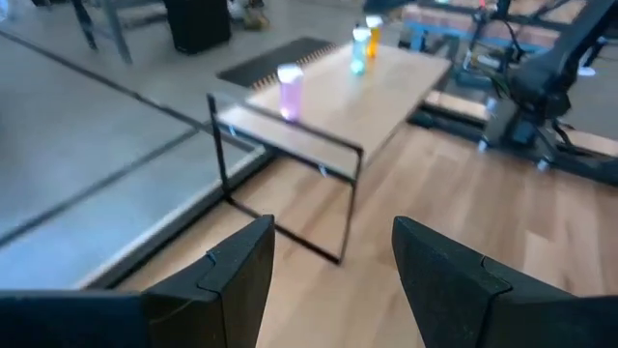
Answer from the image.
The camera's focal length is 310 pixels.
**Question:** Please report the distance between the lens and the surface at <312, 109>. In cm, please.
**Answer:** Around 40.8 centimetres.

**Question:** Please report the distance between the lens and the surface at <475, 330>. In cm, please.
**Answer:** Around 6.4 centimetres.

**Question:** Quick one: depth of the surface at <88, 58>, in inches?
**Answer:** Around 122.5 inches.

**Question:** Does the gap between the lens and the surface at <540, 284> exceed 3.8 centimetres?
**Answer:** Yep.

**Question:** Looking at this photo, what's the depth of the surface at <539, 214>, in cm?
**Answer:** Around 49.0 centimetres.

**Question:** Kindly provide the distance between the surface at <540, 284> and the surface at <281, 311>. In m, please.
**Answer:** Around 0.331 metres.

